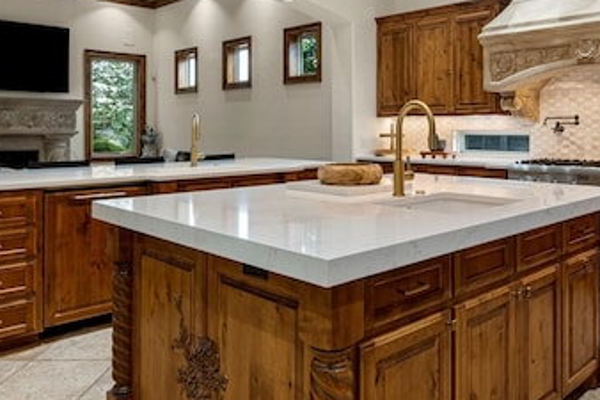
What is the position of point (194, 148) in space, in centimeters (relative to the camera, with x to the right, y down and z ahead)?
(-88, -45, 486)

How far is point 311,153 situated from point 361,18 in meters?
1.71

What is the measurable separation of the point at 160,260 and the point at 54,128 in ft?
22.8

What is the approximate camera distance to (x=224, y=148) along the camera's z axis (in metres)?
7.91

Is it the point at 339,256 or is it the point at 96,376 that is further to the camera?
the point at 96,376

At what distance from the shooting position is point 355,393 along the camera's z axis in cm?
154

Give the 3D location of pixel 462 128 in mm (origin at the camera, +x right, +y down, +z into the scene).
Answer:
(1688, -738, 5623)

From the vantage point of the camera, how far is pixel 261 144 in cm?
731

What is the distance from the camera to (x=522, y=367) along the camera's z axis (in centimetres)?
214

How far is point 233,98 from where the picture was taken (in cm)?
773

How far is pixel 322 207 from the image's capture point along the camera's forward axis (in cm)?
217

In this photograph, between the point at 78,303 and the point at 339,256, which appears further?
the point at 78,303

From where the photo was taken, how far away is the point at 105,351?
141 inches

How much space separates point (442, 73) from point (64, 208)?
3535mm

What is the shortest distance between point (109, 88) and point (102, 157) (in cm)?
108

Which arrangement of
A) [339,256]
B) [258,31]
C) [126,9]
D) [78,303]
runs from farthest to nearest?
[126,9]
[258,31]
[78,303]
[339,256]

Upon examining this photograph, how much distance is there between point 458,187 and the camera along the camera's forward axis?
268 centimetres

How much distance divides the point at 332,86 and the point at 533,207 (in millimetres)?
4224

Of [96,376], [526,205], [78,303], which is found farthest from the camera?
[78,303]

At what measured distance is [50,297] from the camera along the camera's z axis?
146 inches

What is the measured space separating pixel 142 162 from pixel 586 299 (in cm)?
366

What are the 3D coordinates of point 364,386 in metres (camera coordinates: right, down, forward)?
(0.18, 0.49, 1.55)

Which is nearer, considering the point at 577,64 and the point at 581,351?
the point at 581,351
